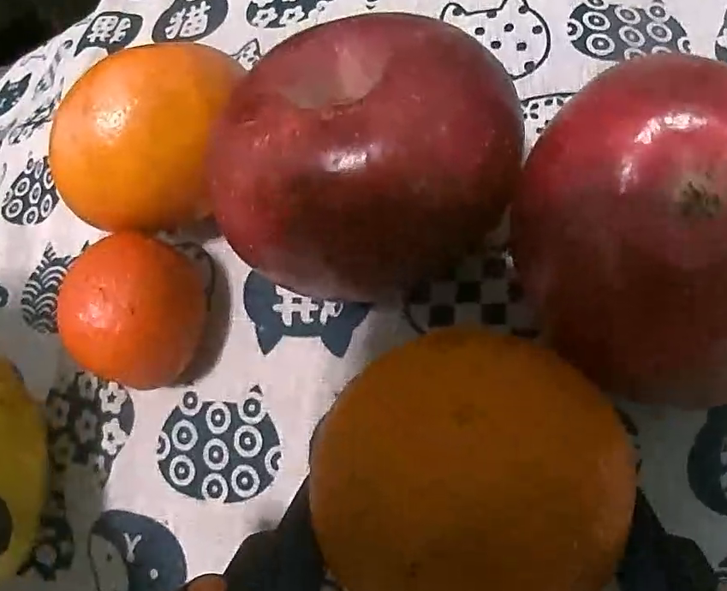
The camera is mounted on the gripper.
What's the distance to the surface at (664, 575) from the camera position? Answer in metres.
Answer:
Depth: 0.067 metres.
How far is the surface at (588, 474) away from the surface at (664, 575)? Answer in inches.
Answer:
approx 0.9 inches
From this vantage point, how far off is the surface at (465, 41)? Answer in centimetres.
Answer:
The depth is 10.3 centimetres.
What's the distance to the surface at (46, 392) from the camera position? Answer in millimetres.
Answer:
Somewhere near 165 millimetres.
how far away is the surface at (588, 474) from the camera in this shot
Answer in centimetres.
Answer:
Somewhere near 7.7 centimetres.
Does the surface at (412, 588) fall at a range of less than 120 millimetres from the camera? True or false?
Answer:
true
